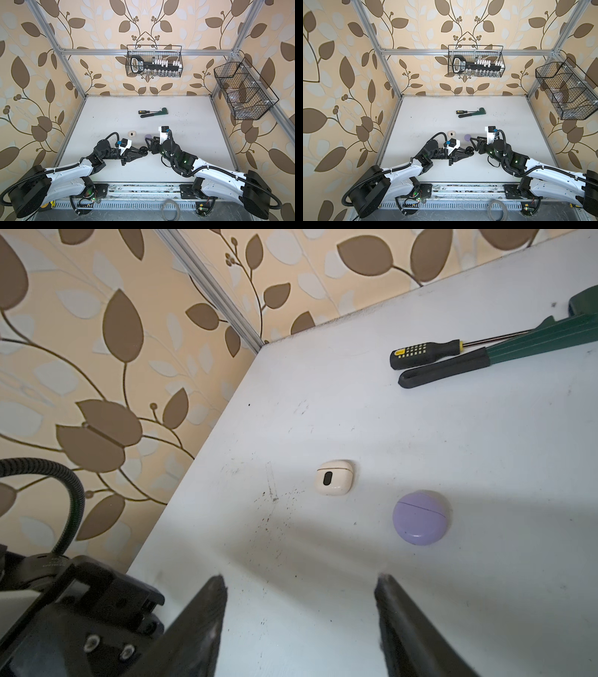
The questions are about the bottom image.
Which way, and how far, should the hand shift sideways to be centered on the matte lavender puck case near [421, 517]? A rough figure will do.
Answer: right by 0.12 meters
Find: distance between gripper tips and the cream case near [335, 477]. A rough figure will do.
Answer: 0.24 meters
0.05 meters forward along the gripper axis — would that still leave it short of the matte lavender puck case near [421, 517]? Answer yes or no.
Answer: yes
